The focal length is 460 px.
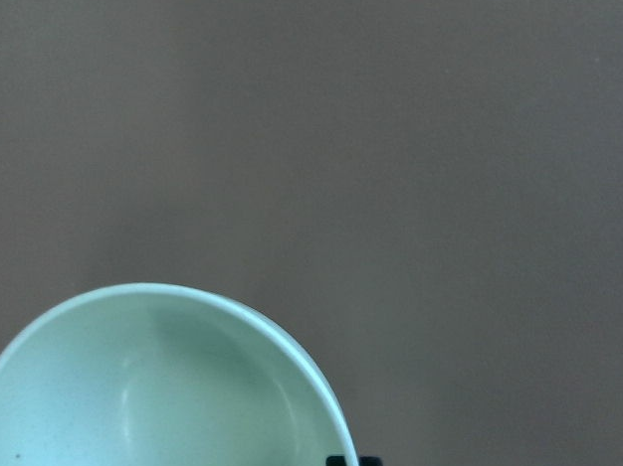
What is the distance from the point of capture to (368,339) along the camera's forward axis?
20.8 centimetres

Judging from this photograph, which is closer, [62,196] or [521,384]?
[521,384]

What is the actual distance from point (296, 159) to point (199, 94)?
0.06 m

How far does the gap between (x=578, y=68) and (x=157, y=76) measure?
0.20 m

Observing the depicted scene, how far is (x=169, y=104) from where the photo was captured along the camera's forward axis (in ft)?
0.80

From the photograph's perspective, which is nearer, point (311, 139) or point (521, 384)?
point (521, 384)

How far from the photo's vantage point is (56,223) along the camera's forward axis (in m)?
0.27

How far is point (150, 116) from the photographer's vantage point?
24.6 cm

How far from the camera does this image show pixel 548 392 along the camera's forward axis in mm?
184

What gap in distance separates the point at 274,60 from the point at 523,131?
11.8cm

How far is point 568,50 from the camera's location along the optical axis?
0.18 metres

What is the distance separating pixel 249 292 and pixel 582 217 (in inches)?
5.89

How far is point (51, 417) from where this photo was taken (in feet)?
0.57

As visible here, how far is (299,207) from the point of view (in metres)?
0.22

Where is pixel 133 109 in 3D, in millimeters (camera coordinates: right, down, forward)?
(-97, -67, 250)

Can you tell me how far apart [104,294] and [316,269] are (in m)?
0.09

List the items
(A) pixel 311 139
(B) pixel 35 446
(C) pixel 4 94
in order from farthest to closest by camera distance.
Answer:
(C) pixel 4 94
(A) pixel 311 139
(B) pixel 35 446

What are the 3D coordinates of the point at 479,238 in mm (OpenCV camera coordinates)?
(70, 2, 191)

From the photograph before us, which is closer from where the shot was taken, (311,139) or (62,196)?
(311,139)

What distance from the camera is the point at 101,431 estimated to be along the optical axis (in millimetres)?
182

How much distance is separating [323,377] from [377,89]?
5.20 inches

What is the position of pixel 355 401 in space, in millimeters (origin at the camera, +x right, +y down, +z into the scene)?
(20, 78, 211)

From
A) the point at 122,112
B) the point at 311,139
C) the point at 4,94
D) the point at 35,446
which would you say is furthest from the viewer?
the point at 4,94
